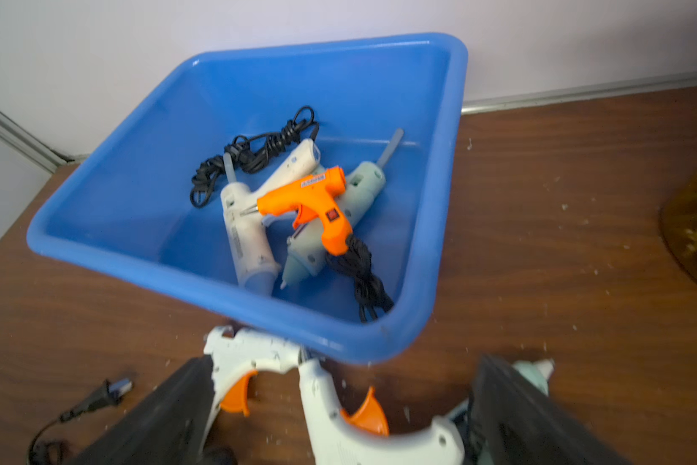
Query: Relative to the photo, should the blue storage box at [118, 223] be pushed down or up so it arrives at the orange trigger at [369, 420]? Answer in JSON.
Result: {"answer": "down"}
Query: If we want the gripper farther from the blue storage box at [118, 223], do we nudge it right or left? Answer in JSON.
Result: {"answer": "right"}
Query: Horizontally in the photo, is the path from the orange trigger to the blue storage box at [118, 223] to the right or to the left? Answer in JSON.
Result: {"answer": "left"}
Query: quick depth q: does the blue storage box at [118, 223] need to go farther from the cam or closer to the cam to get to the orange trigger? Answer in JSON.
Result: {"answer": "closer"}
